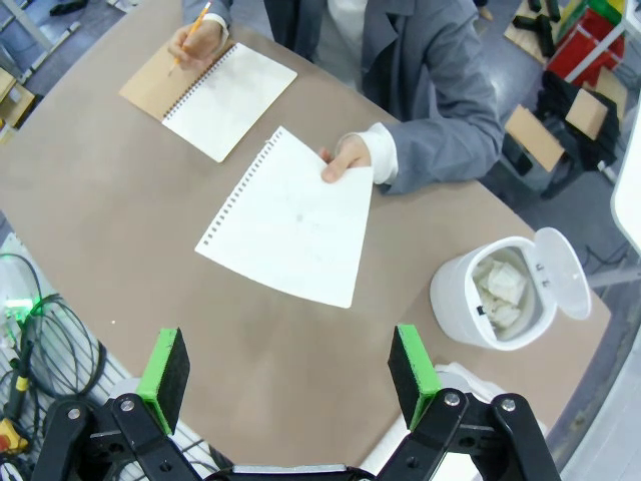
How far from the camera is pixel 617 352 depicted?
1380 millimetres

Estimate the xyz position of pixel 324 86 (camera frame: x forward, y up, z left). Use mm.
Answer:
(587, 279, -4)

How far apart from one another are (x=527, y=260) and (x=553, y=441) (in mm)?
1524

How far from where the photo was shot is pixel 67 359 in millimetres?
628

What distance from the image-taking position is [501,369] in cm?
51.5

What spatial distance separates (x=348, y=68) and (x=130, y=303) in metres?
0.611

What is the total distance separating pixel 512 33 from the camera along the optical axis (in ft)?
5.447

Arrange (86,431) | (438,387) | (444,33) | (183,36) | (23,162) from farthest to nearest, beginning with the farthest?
1. (23,162)
2. (183,36)
3. (444,33)
4. (438,387)
5. (86,431)

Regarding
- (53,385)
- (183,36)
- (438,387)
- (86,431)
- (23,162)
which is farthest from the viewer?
(53,385)

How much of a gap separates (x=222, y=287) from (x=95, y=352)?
1.239 ft

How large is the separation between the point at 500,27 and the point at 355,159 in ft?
6.572

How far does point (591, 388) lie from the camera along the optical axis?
135.0 cm

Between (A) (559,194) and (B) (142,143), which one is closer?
(B) (142,143)

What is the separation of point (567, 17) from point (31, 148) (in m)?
2.726

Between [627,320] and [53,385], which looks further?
[627,320]

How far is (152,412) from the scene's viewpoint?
0.095 m

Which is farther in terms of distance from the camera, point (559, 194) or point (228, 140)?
point (559, 194)

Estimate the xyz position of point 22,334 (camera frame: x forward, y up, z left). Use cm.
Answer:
(58.7, -18.8, 65.6)

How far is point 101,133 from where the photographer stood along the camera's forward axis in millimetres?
565

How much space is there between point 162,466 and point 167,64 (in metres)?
0.706

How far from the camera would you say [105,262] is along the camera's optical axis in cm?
52.7

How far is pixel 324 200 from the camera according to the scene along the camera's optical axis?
401mm

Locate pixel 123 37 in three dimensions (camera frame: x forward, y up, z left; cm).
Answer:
(60.5, 45.2, 42.4)
